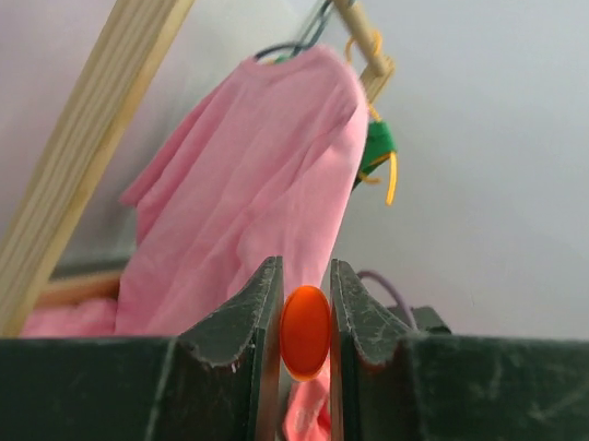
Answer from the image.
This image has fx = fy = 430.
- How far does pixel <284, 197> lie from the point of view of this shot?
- 37.7 cm, roughly.
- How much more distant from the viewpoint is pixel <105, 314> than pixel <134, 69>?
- Estimated 32.5 cm.
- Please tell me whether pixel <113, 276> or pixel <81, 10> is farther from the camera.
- Pixel <113, 276> is farther.
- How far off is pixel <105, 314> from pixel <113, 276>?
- About 6.5 cm, straight-line.
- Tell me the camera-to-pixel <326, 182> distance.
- Close to 37.1 cm.
